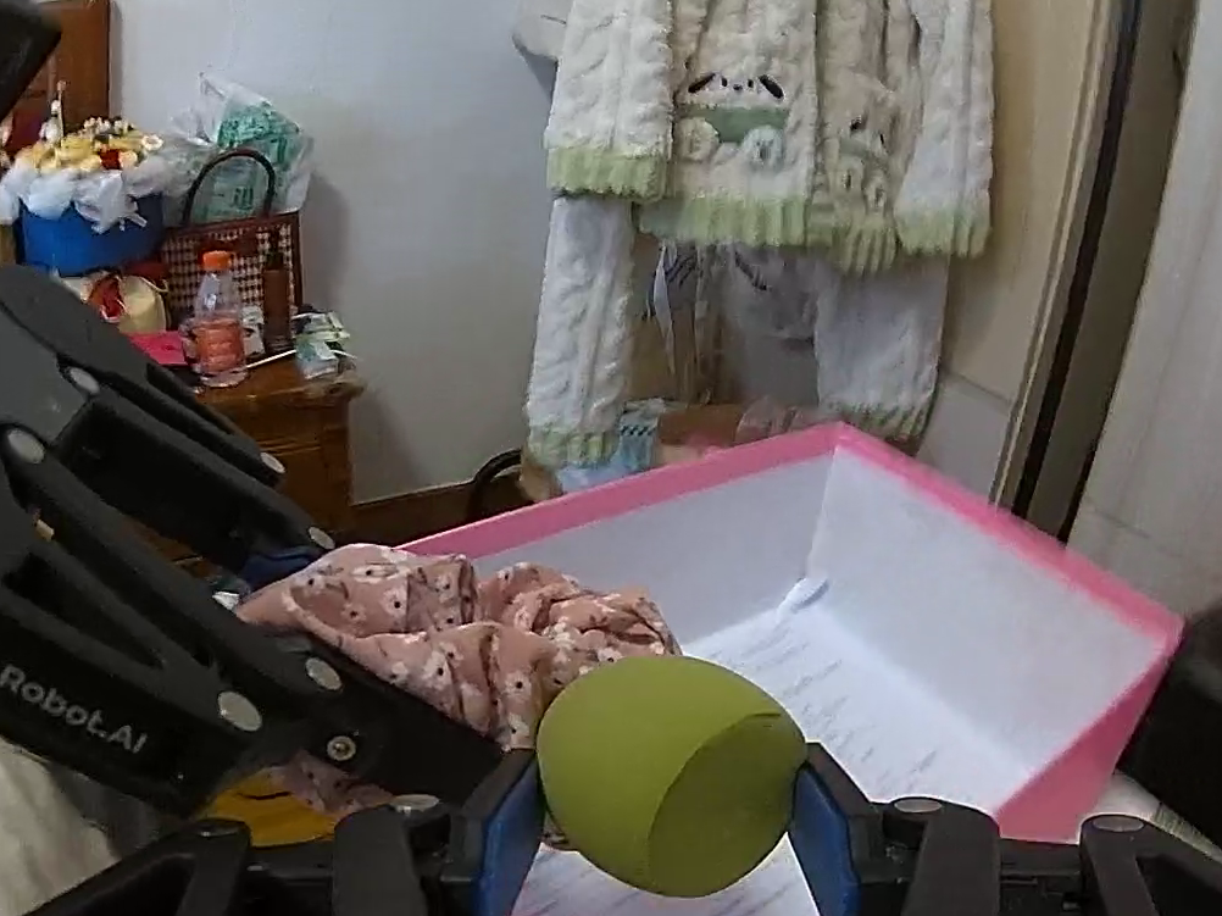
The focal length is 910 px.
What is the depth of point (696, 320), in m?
1.584
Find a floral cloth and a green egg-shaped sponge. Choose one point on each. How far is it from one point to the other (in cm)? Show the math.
Floral cloth: at (487, 649), depth: about 17.1 cm
Green egg-shaped sponge: at (670, 765), depth: about 12.1 cm
Difference in the image plane: about 3.6 cm
Depth difference = 17.1 - 12.1 = 5.0 cm
Straight-line distance = sqrt(difference in the image plane^2 + depth difference^2) = sqrt(3.6^2 + 5.0^2) = 6.2 cm
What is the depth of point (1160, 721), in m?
0.772
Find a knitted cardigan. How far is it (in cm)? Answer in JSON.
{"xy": [778, 38], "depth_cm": 84.0}
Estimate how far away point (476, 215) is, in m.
1.441
